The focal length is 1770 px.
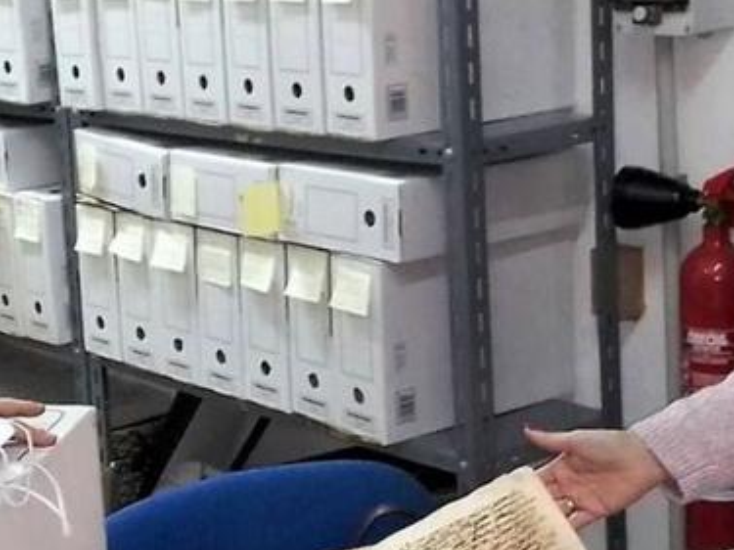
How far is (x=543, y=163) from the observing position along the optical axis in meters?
2.79

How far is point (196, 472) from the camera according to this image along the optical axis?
3711 millimetres

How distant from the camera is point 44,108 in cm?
329

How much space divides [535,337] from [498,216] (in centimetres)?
22

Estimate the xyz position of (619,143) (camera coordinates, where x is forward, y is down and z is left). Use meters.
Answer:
(2.78, -0.20, -0.39)

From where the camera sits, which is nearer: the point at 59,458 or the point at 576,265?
the point at 59,458

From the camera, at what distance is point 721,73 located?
261cm

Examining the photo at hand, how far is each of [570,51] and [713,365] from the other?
0.53m

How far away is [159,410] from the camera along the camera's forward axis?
11.9 ft

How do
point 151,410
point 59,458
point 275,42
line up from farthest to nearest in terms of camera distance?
1. point 151,410
2. point 275,42
3. point 59,458

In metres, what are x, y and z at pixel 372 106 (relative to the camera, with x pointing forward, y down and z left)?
(2.56, -0.24, -0.01)

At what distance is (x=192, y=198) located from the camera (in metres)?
2.91

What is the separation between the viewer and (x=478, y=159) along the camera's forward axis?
2596 mm

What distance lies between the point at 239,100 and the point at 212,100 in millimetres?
76

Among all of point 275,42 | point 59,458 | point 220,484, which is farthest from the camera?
point 275,42

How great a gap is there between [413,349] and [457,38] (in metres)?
0.48

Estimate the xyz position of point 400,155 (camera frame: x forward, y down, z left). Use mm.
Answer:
(2640, -177, -48)

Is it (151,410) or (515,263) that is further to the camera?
(151,410)

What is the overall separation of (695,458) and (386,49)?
1.18 m

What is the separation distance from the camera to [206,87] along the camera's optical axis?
2.83 meters

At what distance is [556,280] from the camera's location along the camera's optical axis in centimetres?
286

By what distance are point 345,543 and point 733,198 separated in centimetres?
92
